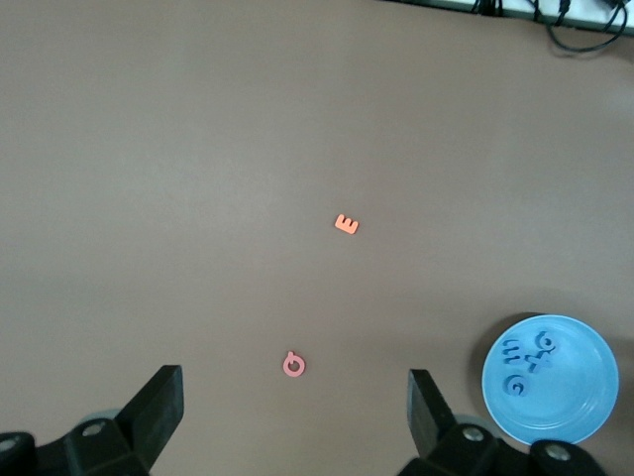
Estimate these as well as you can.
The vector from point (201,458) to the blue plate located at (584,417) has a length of 588 mm.
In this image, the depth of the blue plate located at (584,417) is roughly 568 mm.
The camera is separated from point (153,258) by 598 mm.
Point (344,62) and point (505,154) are 283 mm apart.
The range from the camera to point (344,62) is 587 mm.
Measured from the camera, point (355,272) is 590 mm away.
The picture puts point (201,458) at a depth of 600 mm.
